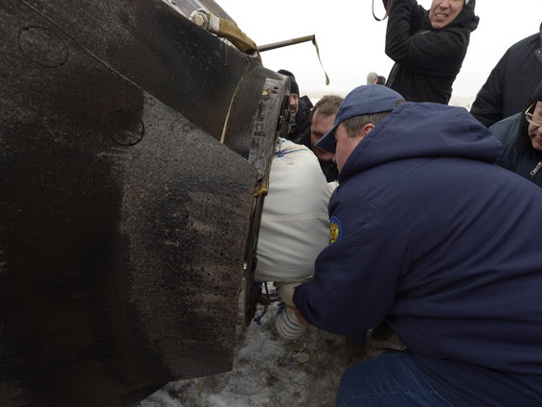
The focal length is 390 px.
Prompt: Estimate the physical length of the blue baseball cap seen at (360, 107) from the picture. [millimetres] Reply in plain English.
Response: The object referred to as the blue baseball cap seen at (360, 107) is roughly 228 mm long.

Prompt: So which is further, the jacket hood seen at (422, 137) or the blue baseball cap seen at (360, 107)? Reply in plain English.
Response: Comparing how far the jacket hood seen at (422, 137) and the blue baseball cap seen at (360, 107) are from the camera, the farther is the blue baseball cap.

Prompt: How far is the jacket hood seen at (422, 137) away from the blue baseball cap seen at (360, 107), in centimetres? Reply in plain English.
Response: Straight-line distance, the jacket hood seen at (422, 137) to the blue baseball cap seen at (360, 107): 20.0 cm.

